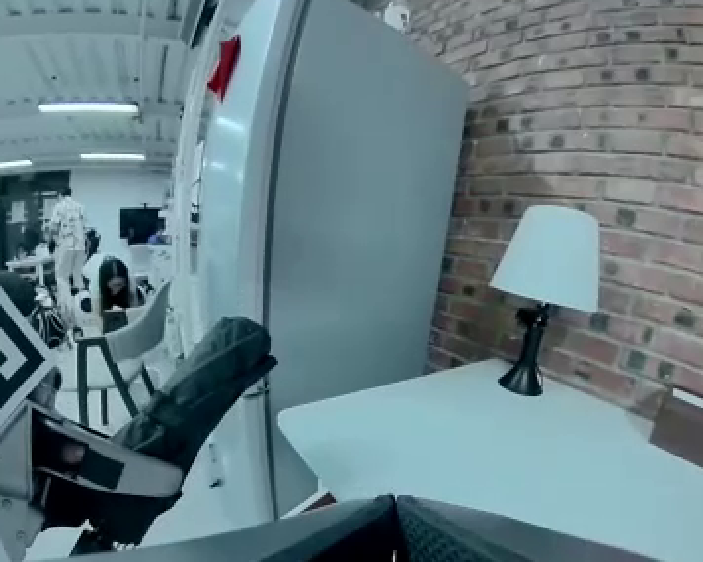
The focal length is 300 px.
Prompt: I'd like the distance from the camera to the spot at pixel (540, 237).
(1) 163.4 cm
(2) 86.8 cm
(3) 307.4 cm
(4) 46.1 cm
Response: 4

Prompt: How much distance separates the camera from the spot at pixel (166, 464)?
(1) 30.2 cm
(2) 17.2 cm
Response: 2

Prompt: I want the depth gap: how far behind the spot at pixel (621, 488) is the spot at pixel (168, 298)?
(1) 100.4 cm
(2) 45.9 cm
Response: 1

Prompt: distance camera the spot at pixel (427, 521)
(1) 2.4 cm
(2) 7.1 cm
(3) 3.4 cm
(4) 4.9 cm
Response: 2

Prompt: Measure how far the spot at pixel (340, 196) and the umbrella at (194, 387) are from each other.
(1) 372.8 cm
(2) 92.4 cm
(3) 46.0 cm
(4) 185.6 cm
Response: 3

Prompt: The umbrella at (194, 387) vs the spot at pixel (340, 196): is the first one nearer the camera?
(1) No
(2) Yes
Response: 2

Prompt: Estimate depth: the spot at pixel (318, 184).
(1) 93.2 cm
(2) 152.5 cm
(3) 57.0 cm
Response: 3

